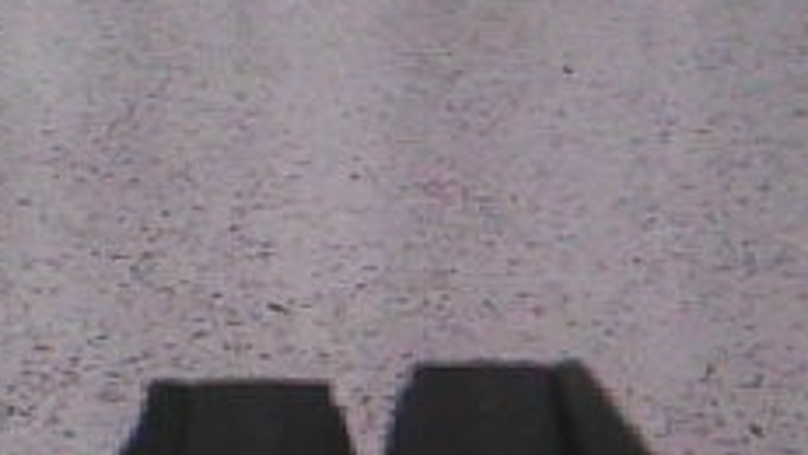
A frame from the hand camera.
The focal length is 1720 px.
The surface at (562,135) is 0.000 metres above the work surface.
